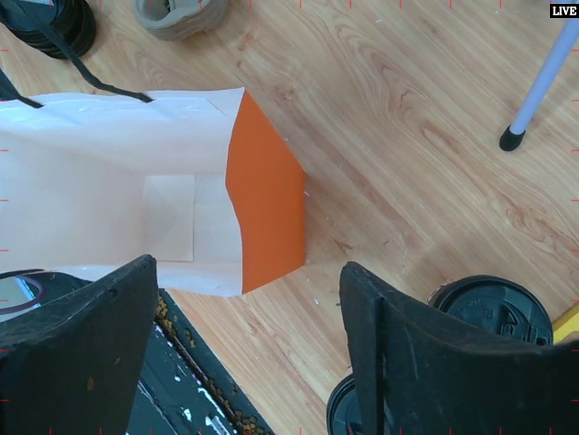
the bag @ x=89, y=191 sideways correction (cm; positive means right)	-10.8
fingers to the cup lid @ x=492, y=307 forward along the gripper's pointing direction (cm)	6.2
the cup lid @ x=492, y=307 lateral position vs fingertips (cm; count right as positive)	18.7
